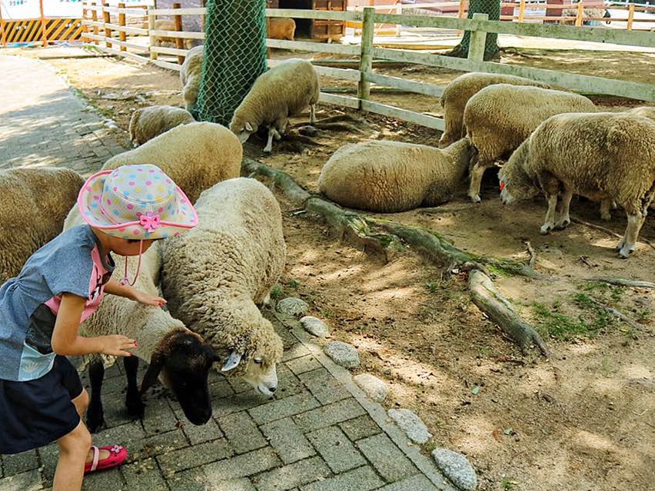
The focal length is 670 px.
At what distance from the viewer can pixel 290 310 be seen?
478 centimetres

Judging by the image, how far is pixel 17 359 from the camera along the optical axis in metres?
2.64

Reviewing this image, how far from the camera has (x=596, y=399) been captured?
3647 mm

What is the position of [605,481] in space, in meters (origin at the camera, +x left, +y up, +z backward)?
(-1.29, -1.10, -3.10)

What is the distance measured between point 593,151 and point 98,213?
170 inches

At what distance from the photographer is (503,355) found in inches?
161

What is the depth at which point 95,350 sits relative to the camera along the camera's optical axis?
2.57 metres

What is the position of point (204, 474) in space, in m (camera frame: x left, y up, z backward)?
(0.58, -1.08, -3.18)

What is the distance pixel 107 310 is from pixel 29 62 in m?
18.1

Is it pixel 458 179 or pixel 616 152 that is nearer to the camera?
pixel 616 152

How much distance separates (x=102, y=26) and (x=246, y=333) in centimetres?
2010

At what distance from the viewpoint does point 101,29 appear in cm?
2224

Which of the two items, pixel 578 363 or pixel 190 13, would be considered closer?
pixel 578 363

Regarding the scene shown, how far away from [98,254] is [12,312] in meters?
0.39

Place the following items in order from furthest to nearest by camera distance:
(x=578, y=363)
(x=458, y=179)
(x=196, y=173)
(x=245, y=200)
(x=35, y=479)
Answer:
1. (x=458, y=179)
2. (x=196, y=173)
3. (x=245, y=200)
4. (x=578, y=363)
5. (x=35, y=479)

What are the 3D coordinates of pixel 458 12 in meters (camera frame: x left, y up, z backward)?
(-5.01, 8.90, -25.66)

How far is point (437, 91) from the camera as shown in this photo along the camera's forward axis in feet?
28.3

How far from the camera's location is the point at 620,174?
544 cm

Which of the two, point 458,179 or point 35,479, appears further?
point 458,179

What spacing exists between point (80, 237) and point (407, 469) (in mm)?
1819

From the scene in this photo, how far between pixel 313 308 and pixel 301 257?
99cm

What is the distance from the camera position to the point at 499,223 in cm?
640

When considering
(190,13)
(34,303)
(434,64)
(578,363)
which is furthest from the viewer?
(190,13)
